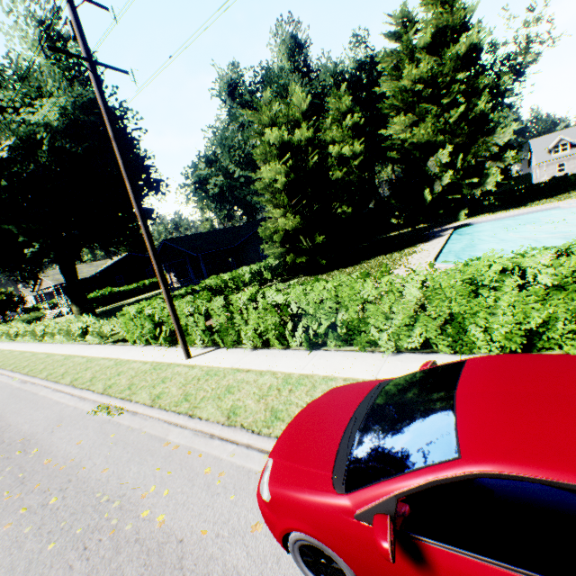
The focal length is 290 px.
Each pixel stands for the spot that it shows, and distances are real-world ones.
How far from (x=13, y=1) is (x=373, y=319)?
95.1 feet

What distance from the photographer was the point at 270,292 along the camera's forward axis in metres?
8.84

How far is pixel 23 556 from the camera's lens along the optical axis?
12.4ft

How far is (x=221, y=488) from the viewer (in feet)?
13.3

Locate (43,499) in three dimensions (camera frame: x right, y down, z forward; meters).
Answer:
(-4.02, 3.48, 4.73)

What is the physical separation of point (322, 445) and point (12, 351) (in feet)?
87.8

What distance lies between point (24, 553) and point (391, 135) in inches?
2676

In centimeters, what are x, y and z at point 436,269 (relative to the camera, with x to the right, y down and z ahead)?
(320, -40, 623)

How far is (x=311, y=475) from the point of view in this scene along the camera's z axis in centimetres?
259

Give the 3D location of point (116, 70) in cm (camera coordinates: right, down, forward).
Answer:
(-499, -633, 838)

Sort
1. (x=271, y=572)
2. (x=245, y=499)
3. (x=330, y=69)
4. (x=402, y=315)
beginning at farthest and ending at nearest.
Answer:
(x=330, y=69), (x=402, y=315), (x=245, y=499), (x=271, y=572)

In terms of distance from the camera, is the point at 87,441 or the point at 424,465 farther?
the point at 87,441

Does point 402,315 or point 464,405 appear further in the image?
point 402,315

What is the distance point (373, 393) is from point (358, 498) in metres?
1.33

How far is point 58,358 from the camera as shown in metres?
14.4

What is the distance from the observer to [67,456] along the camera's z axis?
581cm

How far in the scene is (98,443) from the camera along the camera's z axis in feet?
19.7

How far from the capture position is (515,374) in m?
2.30

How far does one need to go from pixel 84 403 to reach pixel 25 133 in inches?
799

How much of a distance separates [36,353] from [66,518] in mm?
17745

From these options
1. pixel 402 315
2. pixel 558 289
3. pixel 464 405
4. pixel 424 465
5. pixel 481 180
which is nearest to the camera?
pixel 424 465

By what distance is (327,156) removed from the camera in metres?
22.6

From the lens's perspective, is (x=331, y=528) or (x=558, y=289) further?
(x=558, y=289)
